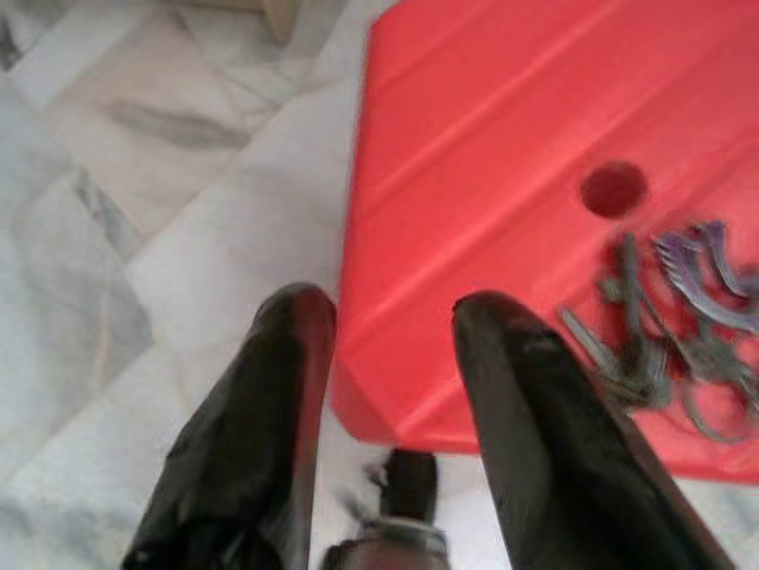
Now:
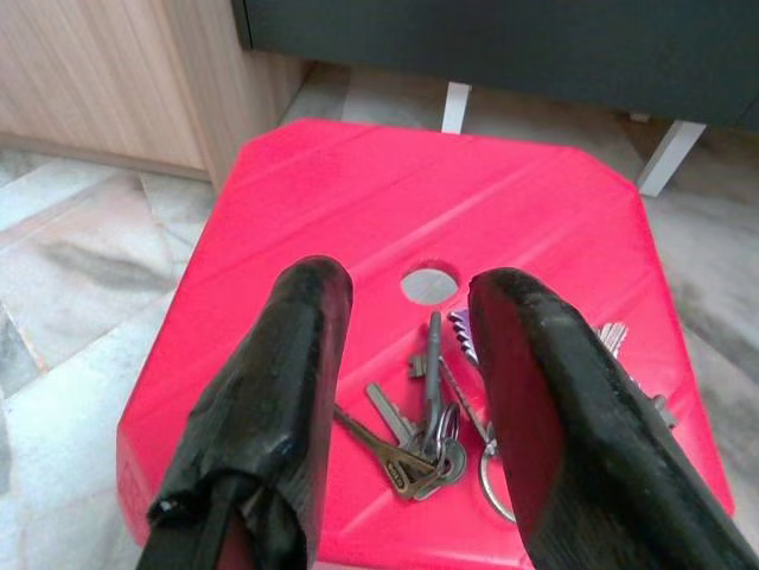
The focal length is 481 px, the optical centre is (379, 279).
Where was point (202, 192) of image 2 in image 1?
[253, 26]
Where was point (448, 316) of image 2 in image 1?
[647, 239]
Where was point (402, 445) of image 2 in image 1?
[604, 373]
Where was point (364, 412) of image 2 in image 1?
hidden
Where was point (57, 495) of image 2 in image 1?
[195, 345]
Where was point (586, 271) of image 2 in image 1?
out of view
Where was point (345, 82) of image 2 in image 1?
out of view
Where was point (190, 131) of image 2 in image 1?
out of view
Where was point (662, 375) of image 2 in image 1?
out of view
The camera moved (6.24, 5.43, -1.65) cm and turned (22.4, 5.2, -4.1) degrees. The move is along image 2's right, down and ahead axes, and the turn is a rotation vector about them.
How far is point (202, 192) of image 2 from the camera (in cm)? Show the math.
Match in image 1: (253, 26)
Lens distortion: small
Corrected for the turn = (253, 26) rotated by (-22.4, -5.2, 4.1) degrees = (233, 222)
Disparity in x = 233 - 202 = 31 px
Pixels from centre = 233 - 379 = -146 px
Depth = (focal length * move right - pixels from centre * move ahead) / disparity = (481 * 6.24 - (-146) * (-1.65)) / 31 = (3001.44 - 240.9) / 31 = 2760.54 / 31 = 89.0 cm
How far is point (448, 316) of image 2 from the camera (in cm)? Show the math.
Match in image 1: (647, 239)
Lens distortion: small
Corrected for the turn = (647, 239) rotated by (-22.4, -5.2, 4.1) degrees = (600, 448)
Disparity in x = 600 - 448 = 152 px
Pixels from centre = 600 - 379 = 221 px
Depth = (focal length * move right - pixels from centre * move ahead) / disparity = (481 * 6.24 - 221 * (-1.65)) / 152 = (3001.44 - (-364.65)) / 152 = 3366.09 / 152 = 22.1 cm
